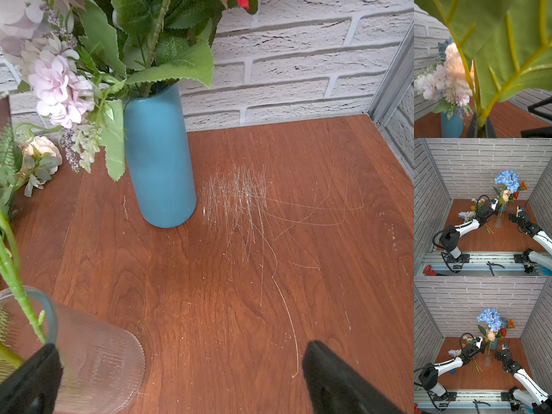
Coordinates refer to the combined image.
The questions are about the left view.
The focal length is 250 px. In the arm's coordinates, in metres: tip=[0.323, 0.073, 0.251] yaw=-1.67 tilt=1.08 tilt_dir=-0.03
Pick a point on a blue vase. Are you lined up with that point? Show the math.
Blue vase: at (159, 164)
Spot straight below the gripper: (205, 384)
Offset right in the picture ≈ -0.036 m
Offset up in the picture ≈ 0.209 m
Picture right, in the arm's axes = (cos(yaw), sin(yaw)) = (cos(-1.67), sin(-1.67)) = (-0.099, -0.995)
Picture up, in the arm's axes = (-sin(yaw), cos(yaw)) = (0.995, -0.099)
Move = offset right × picture right + offset up × picture up = -0.036 × (-0.099, -0.995) + 0.209 × (0.995, -0.099) = (0.212, 0.015) m
Goal = tip + move = (0.323, 0.073) + (0.212, 0.015) = (0.535, 0.088) m
Length of the move = √(0.212² + 0.015²) = 0.213 m
Lined up (within 0.02 m)? 0.213 ≥ 0.02, so no
